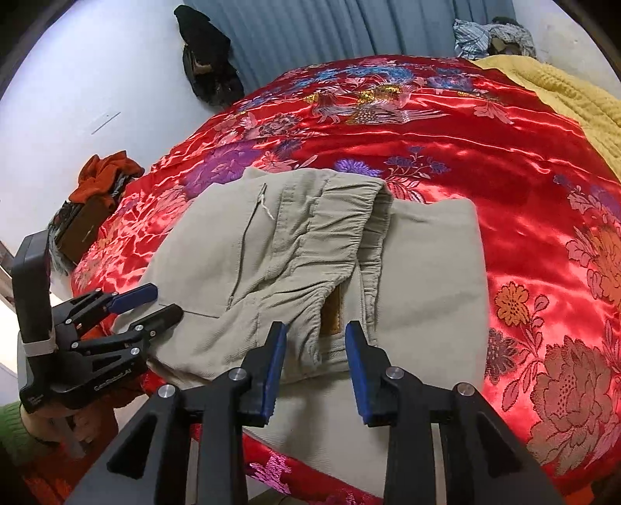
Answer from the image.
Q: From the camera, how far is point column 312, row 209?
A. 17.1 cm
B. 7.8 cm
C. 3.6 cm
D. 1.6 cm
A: A
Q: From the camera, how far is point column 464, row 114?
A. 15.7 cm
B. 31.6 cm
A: B
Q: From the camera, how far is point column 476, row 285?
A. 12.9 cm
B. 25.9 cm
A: A
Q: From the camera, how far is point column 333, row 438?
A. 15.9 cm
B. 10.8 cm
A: B
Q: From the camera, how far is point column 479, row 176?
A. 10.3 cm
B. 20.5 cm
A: B
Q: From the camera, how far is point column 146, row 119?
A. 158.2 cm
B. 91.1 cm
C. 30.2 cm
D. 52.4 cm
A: A
